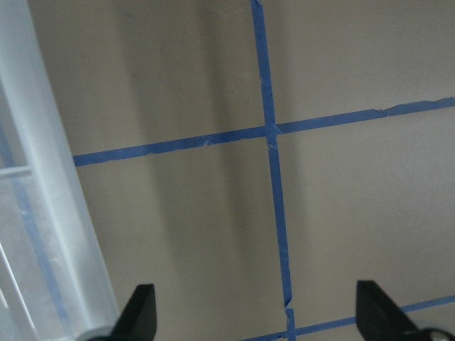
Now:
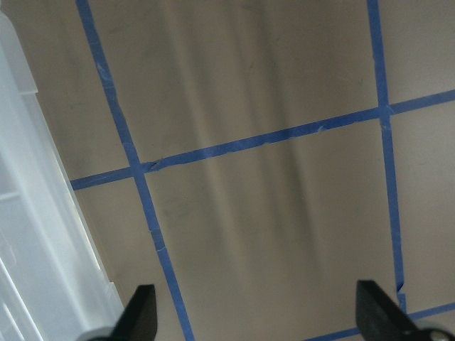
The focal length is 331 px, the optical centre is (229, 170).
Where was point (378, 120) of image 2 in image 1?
[265, 138]
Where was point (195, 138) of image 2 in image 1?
[76, 143]
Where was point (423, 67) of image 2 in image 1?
[309, 91]
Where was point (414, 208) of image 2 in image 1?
[301, 226]
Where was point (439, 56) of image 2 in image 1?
[325, 81]
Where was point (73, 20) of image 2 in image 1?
out of view
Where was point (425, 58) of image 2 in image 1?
[311, 82]
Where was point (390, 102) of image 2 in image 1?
[277, 122]
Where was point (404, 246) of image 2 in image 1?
[291, 263]
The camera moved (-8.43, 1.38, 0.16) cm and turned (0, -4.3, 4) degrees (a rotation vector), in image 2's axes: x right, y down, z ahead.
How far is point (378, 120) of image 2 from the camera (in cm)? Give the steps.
Same point in image 1: (265, 138)
Lens distortion: small
Without the rotation = (265, 138) rotated by (0, 4.3, -4) degrees = (288, 134)
Shift in x = 288 - 378 = -90 px
Pixels from centre = 288 - 229 = 59 px
Depth = (focal length · move right - pixels from centre · move ahead) / shift = (331 · (-8.43) - 59 · 0.16) / (-90) = (-2790.33 - 9.44) / (-90) = -2799.77 / (-90) = 31.1 cm
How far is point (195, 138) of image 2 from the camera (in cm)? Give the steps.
Same point in image 1: (76, 143)
Lens distortion: small
Without the rotation = (76, 143) rotated by (0, 4.3, -4) degrees = (104, 153)
Shift in x = 104 - 195 = -91 px
Pixels from centre = 104 - 229 = -125 px
Depth = (focal length · move right - pixels from centre · move ahead) / shift = (331 · (-8.43) - (-125) · 0.16) / (-91) = (-2790.33 - (-20)) / (-91) = -2770.33 / (-91) = 30.4 cm
